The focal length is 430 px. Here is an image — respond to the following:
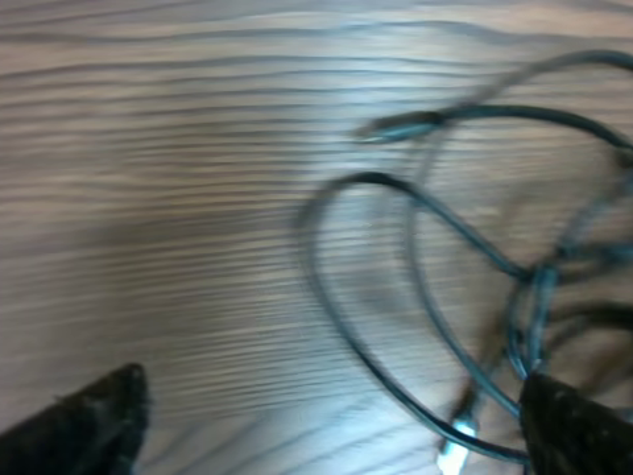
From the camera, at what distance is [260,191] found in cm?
17.5

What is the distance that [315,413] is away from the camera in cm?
19.5

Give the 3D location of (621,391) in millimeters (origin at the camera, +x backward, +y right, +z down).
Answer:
(-205, 154, 77)

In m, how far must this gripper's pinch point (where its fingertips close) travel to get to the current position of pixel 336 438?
0.119

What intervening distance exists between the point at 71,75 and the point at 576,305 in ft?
0.770

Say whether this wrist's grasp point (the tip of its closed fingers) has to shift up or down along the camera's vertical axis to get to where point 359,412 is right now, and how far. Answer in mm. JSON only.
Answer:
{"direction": "down", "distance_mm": 47}

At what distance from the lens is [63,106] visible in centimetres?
16.5

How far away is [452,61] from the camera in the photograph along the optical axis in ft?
0.561

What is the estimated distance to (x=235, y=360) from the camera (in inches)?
7.40

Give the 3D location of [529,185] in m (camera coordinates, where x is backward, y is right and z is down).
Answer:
(-0.182, 0.094, -0.023)

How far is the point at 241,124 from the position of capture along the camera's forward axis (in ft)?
0.558

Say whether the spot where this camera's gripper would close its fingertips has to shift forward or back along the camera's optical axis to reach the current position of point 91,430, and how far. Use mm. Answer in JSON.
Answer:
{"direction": "back", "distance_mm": 20}

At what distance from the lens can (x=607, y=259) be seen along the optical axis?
191 mm

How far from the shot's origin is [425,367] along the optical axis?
195mm

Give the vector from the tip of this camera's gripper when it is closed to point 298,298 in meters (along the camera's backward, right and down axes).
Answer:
(-0.090, -0.012, -0.008)

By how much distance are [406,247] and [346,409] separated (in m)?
0.080

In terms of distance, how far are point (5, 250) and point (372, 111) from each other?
0.506 ft

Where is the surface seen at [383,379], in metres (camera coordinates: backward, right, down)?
(-0.194, 0.031, 0.065)

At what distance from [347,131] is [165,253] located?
0.292ft

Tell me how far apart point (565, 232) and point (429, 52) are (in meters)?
0.101

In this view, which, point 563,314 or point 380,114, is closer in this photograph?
point 380,114

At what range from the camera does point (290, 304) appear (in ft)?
0.607

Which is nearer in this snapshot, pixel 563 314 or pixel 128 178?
pixel 128 178

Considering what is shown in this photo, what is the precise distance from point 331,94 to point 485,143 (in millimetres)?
68
